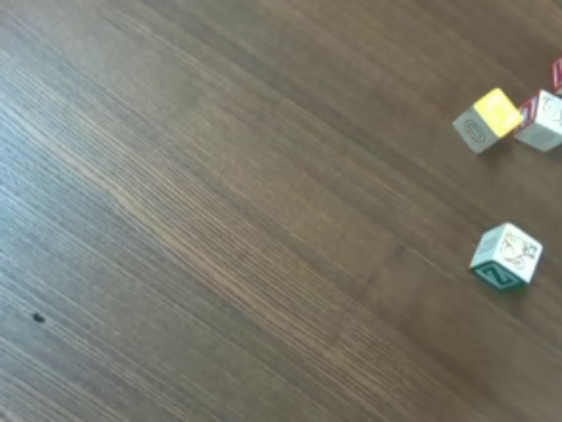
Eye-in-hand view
1. Is it the spot at pixel (0, 419) or the spot at pixel (170, 14) that's farther from the camera?
The spot at pixel (170, 14)
2. what is distance of the spot at pixel (383, 415) to the camera
Roughly 14.8in
3. need distance the spot at pixel (383, 415) to the spot at pixel (541, 421)
Roughly 4.4in
4. 40in: is the spot at pixel (258, 178) farther than that from the camera? Return a boolean.
False
